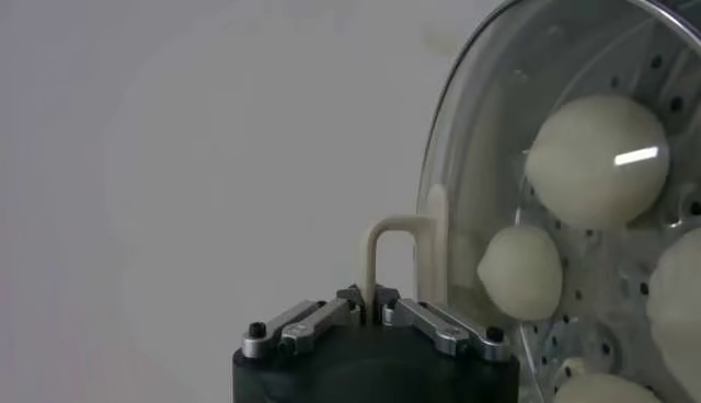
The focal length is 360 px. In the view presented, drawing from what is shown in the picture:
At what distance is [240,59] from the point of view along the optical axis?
54.0 cm

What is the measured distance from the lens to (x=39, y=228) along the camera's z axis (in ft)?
1.557

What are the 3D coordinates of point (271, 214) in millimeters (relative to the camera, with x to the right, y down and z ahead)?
(-115, 16, 511)

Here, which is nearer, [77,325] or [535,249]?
[535,249]

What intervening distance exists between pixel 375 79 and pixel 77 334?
537 mm

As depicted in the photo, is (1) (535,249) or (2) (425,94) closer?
(1) (535,249)

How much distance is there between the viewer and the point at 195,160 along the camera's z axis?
511mm

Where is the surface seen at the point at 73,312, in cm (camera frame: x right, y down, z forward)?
(-36.2, 14.2, 46.4)

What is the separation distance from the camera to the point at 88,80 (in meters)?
0.510

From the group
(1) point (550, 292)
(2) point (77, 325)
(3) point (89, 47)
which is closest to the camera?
(1) point (550, 292)

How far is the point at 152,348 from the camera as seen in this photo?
0.467m

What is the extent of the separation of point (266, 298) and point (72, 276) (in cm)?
25.6

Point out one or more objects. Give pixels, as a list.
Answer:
- glass (481,131)

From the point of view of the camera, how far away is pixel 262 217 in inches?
20.07

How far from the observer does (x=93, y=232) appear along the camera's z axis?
48.2cm

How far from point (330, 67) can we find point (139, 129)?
0.954ft

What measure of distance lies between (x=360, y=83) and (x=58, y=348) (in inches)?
21.33

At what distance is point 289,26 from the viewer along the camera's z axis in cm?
55.2
